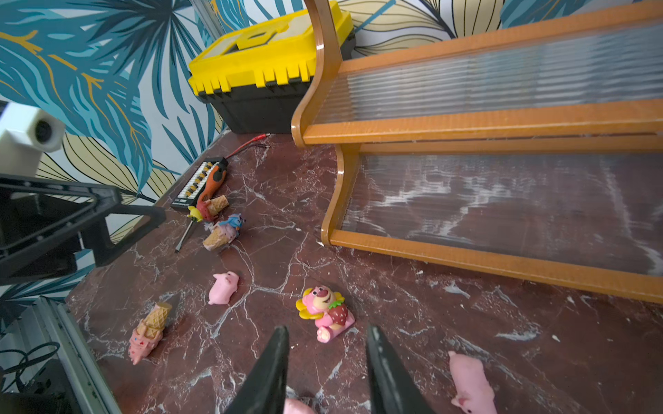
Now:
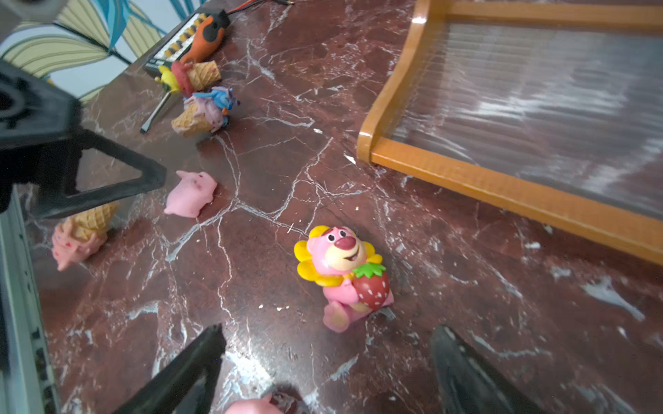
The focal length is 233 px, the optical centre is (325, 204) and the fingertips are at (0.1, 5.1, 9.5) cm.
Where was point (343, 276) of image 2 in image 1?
[323, 311]
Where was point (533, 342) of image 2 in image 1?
[426, 323]
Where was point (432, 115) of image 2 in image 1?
[362, 210]
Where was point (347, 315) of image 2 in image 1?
[329, 333]
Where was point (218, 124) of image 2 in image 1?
[233, 237]
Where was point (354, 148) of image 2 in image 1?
[321, 237]
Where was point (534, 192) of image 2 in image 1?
[409, 245]
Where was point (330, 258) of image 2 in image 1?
[316, 304]
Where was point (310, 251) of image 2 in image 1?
[305, 303]
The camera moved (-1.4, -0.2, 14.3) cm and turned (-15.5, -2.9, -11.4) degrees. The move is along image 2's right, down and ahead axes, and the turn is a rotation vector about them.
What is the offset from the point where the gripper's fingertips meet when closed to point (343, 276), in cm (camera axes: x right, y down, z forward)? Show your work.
Same point in image 1: (323, 311)
Lens distortion: small, but non-square pixels can throw off triangulation
Depth by eye ~ 14.2 cm
Right of the camera ~ 1.1 cm
Down from the camera ~ 4.1 cm
Offset = (right, down, depth) - fingertips = (1.1, 4.1, 14.2) - (0.1, 5.1, 9.5) = (1.0, -1.0, 4.7) cm
Between the fingers? no
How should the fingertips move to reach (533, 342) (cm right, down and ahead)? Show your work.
Same point in image 1: (426, 323)
Lens distortion: small
With the camera's turn undone = (426, 323) rotated by (15.5, 2.9, 11.4) degrees = (411, 270)
Parallax in x = 411 - 533 = -122 px
Pixels from centre = 411 - 325 = 86 px
Depth = (focal length * move right - pixels from centre * move ahead) / parallax = (233 * (-1.4) - 86 * 14.3) / (-122) = (-326.2 - 1229.8) / (-122) = -1556 / (-122) = 12.8 cm
Right of the camera ~ 11.5 cm
Down from the camera ~ 7.1 cm
Offset = (right, down, depth) - fingertips = (11.5, 7.1, 12.8) - (0.1, 5.1, 9.5) = (11.4, 2.0, 3.3) cm
Between the fingers? no
